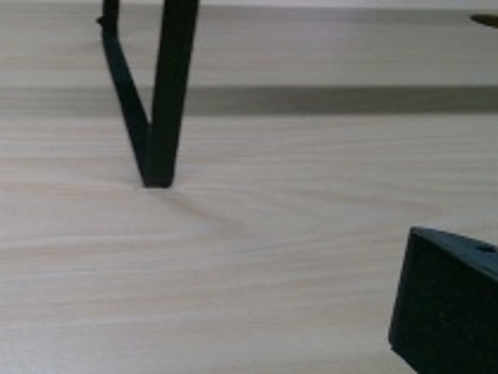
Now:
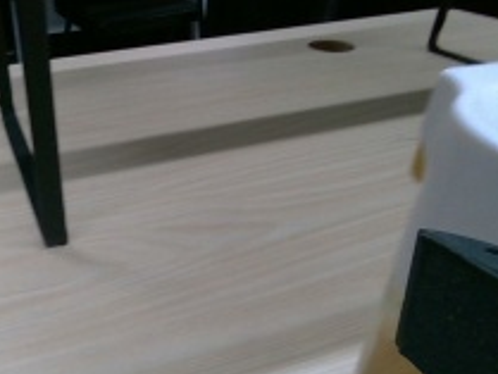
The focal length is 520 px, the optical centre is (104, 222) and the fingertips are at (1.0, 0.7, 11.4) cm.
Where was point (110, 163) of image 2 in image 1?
[229, 106]
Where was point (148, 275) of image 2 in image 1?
[273, 242]
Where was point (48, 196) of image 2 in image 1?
[160, 130]
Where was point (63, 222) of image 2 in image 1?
[172, 162]
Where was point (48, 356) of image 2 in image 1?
[137, 319]
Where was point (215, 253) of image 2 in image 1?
[361, 231]
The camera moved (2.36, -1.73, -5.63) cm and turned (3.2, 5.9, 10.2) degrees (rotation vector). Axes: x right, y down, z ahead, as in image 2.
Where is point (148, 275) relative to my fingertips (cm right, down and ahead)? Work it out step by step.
In image 1: (273, 242)
Lens distortion: small
With the camera's turn undone = (273, 242) rotated by (-3.2, -5.9, -10.2) degrees = (219, 245)
Shift in x = 219 − 148 = 71 px
Pixels from centre = 219 − 104 = 115 px
Depth = (focal length × move right − pixels from centre × move ahead) / shift = (520 × 2.36 − 115 × (-5.63)) / 71 = (1227.2 − (-647.45)) / 71 = 1874.65 / 71 = 26.4 cm
Right of the camera = (x − centre x) × depth / focal length = (148 − 104) × 26.4 / 520 = 2.2 cm
Down from the camera = (y − centre y) × depth / focal length = (275 − 222) × 26.4 / 520 = 2.7 cm
From the fingertips = (right, down, depth) − fingertips = (2.2, 2.7, 26.4) − (1.0, 0.7, 11.4) = (1.2, 2.0, 15.0) cm
If I closed now, would that point be between the fingertips? no
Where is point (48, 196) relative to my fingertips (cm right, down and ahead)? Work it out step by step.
In image 1: (160, 130)
Lens distortion: small
With the camera's turn undone = (160, 130) rotated by (-3.2, -5.9, -10.2) degrees = (92, 156)
Shift in x = 92 − 48 = 44 px
Pixels from centre = 92 − 104 = -12 px
Depth = (focal length × move right − pixels from centre × move ahead) / shift = (520 × 2.36 − (-12) × (-5.63)) / 44 = (1227.2 − 67.56) / 44 = 1159.64 / 44 = 26.4 cm
Right of the camera = (x − centre x) × depth / focal length = (48 − 104) × 26.4 / 520 = -2.8 cm
Down from the camera = (y − centre y) × depth / focal length = (196 − 222) × 26.4 / 520 = -1.3 cm
From the fingertips = (right, down, depth) − fingertips = (-2.8, -1.3, 26.4) − (1.0, 0.7, 11.4) = (-3.8, -2.0, 15.0) cm
If I closed now, would that point be between the fingertips? no
